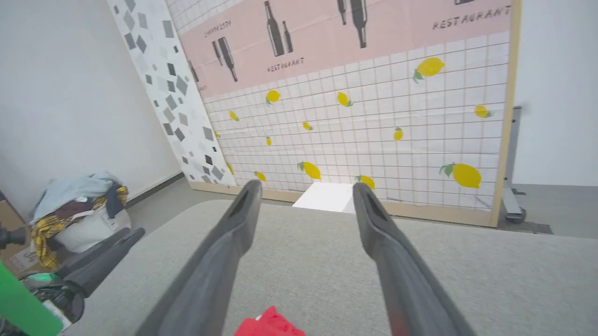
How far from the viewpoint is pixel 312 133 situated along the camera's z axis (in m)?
0.99

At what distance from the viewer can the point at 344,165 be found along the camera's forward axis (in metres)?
0.98

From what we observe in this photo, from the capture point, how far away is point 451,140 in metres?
0.73

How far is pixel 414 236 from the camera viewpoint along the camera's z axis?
1.178 feet

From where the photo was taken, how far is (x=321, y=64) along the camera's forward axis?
0.83 metres

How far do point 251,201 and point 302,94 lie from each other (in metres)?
0.89

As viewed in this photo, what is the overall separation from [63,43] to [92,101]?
39.2 cm

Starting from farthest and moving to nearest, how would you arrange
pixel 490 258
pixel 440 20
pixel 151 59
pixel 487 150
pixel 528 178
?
pixel 151 59
pixel 528 178
pixel 487 150
pixel 440 20
pixel 490 258

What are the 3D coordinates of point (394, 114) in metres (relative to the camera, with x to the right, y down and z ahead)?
(0.323, -0.180, 0.785)

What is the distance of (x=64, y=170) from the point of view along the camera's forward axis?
59.25 inches

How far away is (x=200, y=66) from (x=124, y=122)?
1049 mm

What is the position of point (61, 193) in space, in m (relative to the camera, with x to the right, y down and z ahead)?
(-1.224, 0.136, 1.136)

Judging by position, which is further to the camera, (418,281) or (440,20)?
(440,20)

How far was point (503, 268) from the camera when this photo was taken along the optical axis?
27.6 cm

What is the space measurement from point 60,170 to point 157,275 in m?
1.74

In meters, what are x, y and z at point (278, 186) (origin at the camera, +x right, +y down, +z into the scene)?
(-0.115, 0.110, 1.264)

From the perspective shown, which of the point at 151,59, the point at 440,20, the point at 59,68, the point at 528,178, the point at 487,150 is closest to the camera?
the point at 440,20

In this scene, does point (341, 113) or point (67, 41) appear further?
point (67, 41)

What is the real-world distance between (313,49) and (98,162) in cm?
177.9

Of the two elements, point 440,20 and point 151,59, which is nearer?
point 440,20

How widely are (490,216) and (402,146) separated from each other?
0.37 meters

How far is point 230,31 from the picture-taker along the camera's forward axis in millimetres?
960

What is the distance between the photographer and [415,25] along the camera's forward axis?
648 mm
